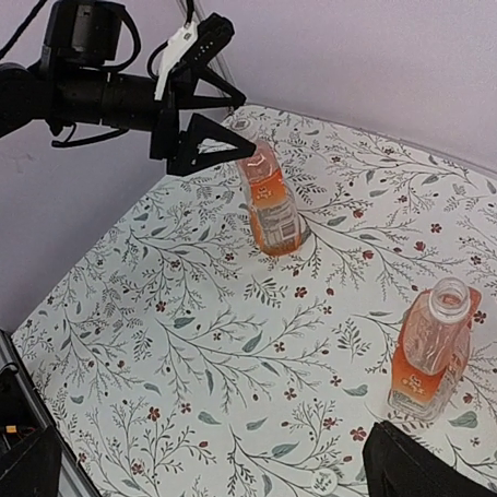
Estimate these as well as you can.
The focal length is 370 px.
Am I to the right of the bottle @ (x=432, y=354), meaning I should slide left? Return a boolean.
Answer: false
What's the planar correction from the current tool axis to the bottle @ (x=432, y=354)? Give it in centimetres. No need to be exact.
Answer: Right 16 centimeters and down 7 centimeters.
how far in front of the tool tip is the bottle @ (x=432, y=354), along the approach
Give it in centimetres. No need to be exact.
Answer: About 11 centimeters.
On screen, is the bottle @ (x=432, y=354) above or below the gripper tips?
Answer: Above.
